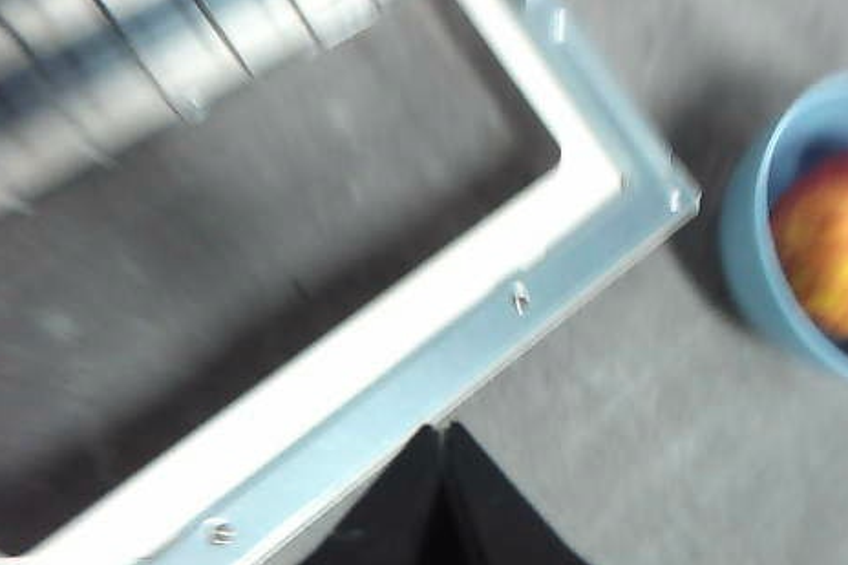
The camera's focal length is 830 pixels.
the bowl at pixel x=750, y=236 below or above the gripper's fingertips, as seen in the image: above
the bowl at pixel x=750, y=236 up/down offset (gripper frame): down: 1.4 inches
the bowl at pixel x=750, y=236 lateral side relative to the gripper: right
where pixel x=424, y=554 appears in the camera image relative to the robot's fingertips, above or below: below
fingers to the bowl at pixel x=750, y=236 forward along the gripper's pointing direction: 7.6 inches
